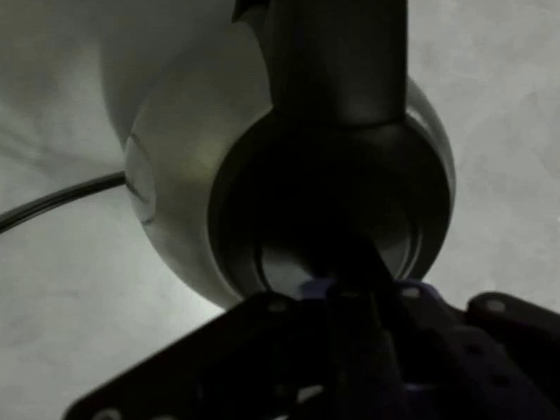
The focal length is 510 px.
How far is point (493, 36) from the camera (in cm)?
39.7
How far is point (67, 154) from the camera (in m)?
0.369
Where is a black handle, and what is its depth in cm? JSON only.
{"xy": [340, 43], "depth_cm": 15.5}
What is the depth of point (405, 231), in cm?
17.1
